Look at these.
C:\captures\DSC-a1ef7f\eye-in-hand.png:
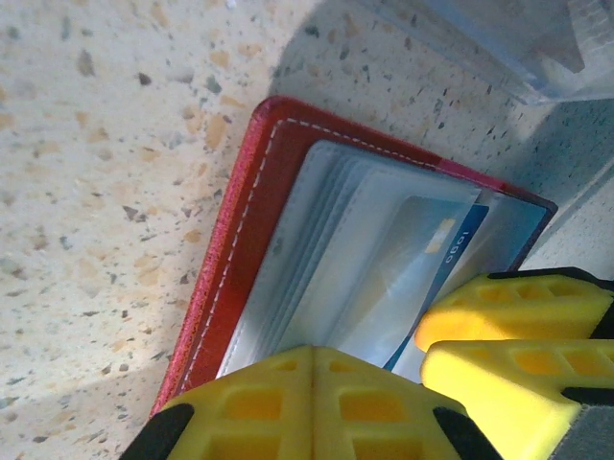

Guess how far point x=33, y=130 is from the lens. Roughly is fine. roughly 46 millimetres
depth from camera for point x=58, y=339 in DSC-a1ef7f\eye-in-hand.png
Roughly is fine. roughly 63 millimetres
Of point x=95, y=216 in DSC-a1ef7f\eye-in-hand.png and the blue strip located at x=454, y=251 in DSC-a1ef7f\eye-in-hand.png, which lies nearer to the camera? point x=95, y=216 in DSC-a1ef7f\eye-in-hand.png
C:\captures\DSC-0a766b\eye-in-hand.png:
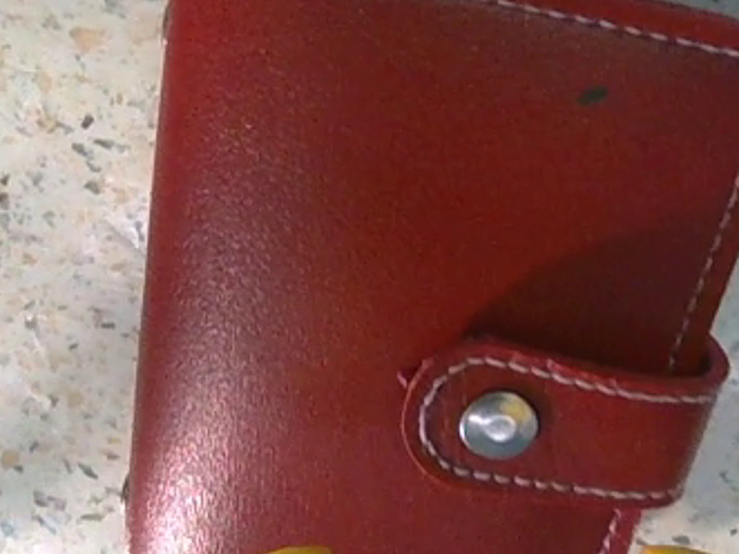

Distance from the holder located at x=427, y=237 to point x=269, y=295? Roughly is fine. roughly 21 millimetres
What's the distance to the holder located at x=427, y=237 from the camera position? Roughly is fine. roughly 104 millimetres
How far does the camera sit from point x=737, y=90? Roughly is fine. roughly 95 millimetres
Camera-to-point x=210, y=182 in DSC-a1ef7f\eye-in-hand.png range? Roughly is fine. roughly 65 millimetres
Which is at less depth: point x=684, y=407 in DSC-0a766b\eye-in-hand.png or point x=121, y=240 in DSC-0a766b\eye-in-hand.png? point x=684, y=407 in DSC-0a766b\eye-in-hand.png
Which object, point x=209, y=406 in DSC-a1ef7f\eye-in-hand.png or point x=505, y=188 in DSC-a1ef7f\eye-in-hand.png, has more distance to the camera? point x=505, y=188 in DSC-a1ef7f\eye-in-hand.png
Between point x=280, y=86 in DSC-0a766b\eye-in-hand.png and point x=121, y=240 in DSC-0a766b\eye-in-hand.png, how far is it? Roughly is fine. roughly 50 millimetres
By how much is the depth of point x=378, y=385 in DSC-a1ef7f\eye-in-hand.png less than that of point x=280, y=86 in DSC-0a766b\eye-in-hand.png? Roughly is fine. 30 millimetres
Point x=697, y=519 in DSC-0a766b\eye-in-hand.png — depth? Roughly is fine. roughly 137 millimetres
